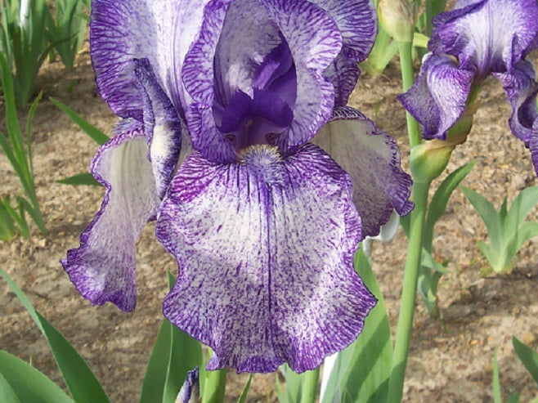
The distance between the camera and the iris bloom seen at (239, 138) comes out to forty-one centimetres.
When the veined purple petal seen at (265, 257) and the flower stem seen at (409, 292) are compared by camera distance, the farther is the flower stem.
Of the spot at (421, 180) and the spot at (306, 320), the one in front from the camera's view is the spot at (306, 320).
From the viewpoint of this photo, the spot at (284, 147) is forty centimetres away.
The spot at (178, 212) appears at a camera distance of thirty-eight centimetres.
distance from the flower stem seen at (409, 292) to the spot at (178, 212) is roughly nineteen centimetres
